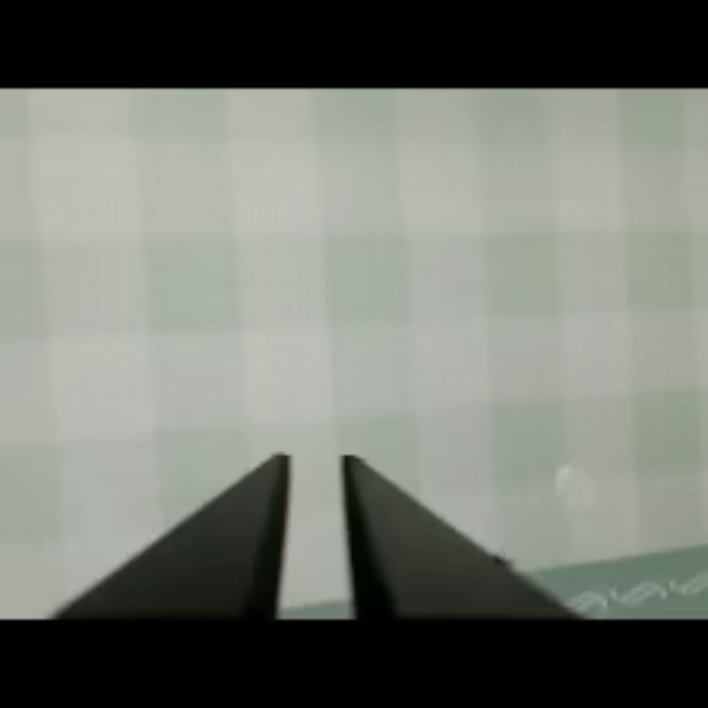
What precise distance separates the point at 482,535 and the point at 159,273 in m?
0.189

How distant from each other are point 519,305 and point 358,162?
101 mm

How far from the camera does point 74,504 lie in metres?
0.308

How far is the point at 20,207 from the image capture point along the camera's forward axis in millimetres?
301

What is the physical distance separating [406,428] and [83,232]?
162 millimetres

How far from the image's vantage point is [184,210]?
1.042ft

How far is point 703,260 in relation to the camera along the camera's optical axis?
38.5 cm

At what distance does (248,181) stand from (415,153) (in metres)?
0.078

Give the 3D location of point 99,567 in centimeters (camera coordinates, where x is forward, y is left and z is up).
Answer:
(31.1, 9.4, -8.3)

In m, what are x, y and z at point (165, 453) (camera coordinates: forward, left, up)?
(0.318, 0.069, -0.037)

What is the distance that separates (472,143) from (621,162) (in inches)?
3.13

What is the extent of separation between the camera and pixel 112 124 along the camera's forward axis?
0.309 m

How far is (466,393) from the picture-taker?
0.353 metres

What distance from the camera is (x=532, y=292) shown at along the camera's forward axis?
361mm

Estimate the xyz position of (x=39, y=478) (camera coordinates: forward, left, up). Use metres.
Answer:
(0.305, 0.117, -0.045)

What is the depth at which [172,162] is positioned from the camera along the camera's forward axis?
316mm

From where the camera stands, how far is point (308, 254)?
1.089ft

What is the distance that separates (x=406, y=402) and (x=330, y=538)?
2.74 inches
